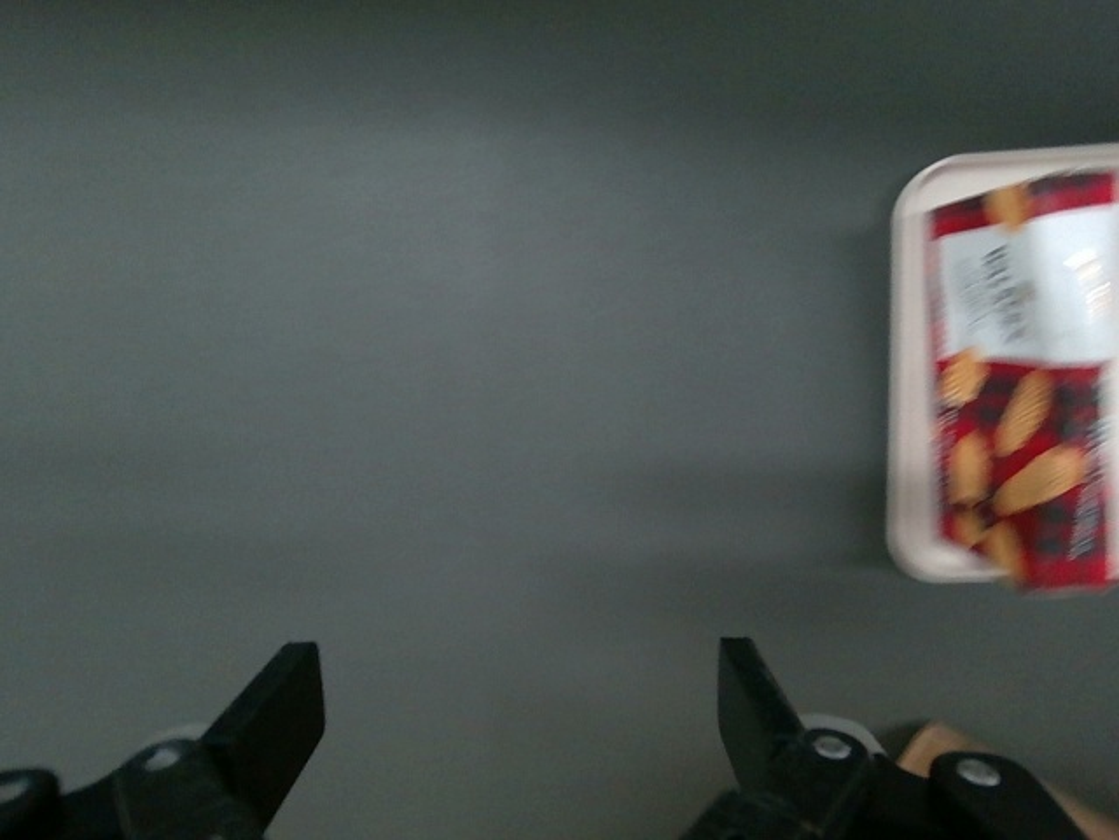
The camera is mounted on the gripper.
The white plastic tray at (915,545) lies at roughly 17 in from the camera.
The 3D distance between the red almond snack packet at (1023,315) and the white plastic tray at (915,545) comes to 7 in.
